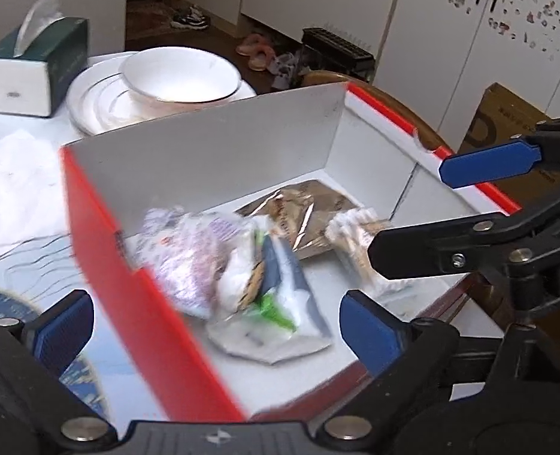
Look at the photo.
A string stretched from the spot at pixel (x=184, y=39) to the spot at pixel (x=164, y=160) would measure 244.1 cm.
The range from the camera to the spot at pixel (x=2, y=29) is 95.4 cm.
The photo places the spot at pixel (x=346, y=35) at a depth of 204.5 cm.
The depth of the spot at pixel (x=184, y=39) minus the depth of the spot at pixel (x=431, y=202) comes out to 208.6 cm.
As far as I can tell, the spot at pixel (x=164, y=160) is 32.8 cm from the camera.
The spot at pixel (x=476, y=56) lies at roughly 163.9 cm from the camera.
